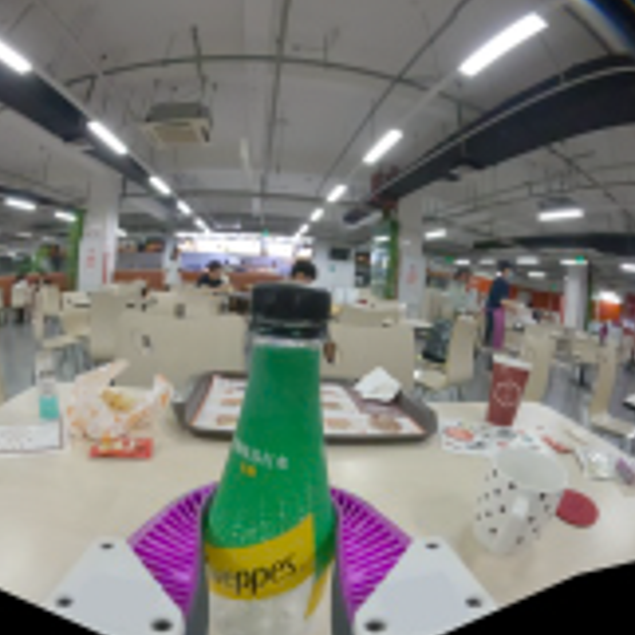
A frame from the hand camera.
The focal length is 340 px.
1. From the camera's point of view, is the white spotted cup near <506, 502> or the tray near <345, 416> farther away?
tray
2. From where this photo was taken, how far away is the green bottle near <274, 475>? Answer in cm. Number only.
8.9
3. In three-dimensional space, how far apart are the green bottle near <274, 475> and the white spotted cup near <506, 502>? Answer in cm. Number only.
25.6
